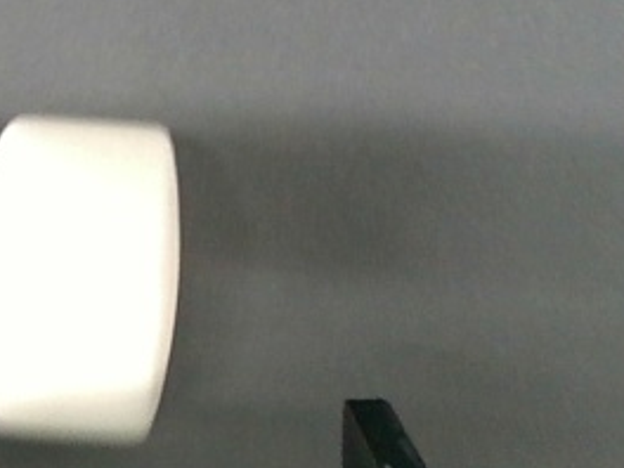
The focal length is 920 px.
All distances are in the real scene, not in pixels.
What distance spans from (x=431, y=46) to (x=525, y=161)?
3.3 cm

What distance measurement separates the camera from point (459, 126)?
0.200 metres

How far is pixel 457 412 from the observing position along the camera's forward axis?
22.0 centimetres

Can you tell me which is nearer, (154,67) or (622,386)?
(154,67)

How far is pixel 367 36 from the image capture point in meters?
0.190

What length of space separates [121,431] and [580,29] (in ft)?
0.405

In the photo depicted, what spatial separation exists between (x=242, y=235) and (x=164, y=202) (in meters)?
0.033

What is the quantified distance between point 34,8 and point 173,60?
0.099 ft

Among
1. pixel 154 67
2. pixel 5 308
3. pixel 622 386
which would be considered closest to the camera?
pixel 5 308

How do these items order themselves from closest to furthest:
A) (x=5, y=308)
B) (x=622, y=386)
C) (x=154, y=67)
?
(x=5, y=308)
(x=154, y=67)
(x=622, y=386)

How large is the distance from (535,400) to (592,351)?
0.017m

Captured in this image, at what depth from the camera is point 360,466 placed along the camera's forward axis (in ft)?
0.481

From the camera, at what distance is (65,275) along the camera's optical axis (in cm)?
15.7

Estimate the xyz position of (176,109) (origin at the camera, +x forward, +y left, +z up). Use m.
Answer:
(0.187, 0.028, 0.026)

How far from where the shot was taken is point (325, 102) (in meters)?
0.193

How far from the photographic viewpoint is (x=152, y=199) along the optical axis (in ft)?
0.543

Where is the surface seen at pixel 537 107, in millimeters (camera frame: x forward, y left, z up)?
(202, -47, 27)

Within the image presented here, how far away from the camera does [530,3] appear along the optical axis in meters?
0.195

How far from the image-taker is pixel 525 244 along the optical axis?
0.211m

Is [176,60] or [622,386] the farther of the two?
[622,386]

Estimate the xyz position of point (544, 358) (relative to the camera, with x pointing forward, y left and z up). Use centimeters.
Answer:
(22.0, -5.0, -2.7)

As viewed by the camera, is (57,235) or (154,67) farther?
(154,67)

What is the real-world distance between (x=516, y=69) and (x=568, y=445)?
88 mm
